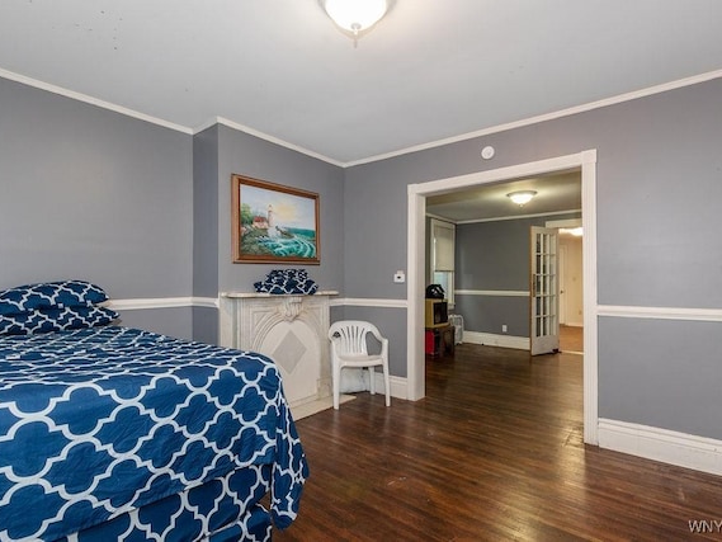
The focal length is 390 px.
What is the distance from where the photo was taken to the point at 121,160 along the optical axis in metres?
2.98

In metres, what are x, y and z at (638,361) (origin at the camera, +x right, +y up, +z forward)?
(1.93, -0.62, 2.75)

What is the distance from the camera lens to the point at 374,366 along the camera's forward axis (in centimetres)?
392

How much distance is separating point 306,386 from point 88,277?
203cm

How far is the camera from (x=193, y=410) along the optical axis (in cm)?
134

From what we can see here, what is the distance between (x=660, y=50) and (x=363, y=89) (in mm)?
1762

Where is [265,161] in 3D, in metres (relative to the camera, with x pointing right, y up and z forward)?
(-0.86, 0.99, 3.55)

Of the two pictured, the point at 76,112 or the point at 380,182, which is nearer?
the point at 76,112

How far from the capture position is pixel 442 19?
78.7 inches

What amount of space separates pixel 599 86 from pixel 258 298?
2.98 metres

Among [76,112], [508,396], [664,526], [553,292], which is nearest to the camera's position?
[664,526]

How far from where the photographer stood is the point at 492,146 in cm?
340

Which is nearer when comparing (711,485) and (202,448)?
(202,448)

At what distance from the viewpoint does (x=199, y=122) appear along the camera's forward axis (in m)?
3.27

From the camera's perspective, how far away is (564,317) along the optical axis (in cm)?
1027

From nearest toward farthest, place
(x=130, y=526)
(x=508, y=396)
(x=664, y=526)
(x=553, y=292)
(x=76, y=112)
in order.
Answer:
1. (x=130, y=526)
2. (x=664, y=526)
3. (x=76, y=112)
4. (x=508, y=396)
5. (x=553, y=292)

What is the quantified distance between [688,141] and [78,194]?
4.17 m

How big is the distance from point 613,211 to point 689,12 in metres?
1.25

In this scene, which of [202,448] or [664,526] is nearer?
[202,448]

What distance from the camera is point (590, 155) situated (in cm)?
293

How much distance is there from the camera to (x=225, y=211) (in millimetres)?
3212

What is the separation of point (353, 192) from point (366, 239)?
0.56 metres

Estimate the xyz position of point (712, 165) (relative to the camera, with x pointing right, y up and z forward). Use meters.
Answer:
(2.25, 0.67, 2.54)
